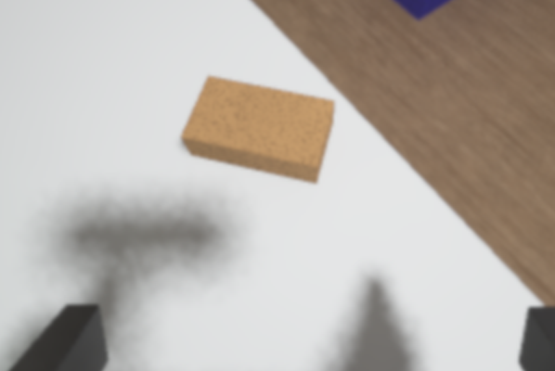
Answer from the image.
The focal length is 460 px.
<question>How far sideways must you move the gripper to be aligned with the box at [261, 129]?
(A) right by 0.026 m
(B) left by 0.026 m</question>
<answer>B</answer>
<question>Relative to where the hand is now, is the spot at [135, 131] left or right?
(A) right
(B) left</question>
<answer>B</answer>
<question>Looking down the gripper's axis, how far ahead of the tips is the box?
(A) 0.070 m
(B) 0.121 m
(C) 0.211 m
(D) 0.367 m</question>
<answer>B</answer>
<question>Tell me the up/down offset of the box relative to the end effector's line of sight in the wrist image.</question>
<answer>up by 0.014 m</answer>
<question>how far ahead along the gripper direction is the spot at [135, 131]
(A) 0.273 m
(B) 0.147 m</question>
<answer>B</answer>
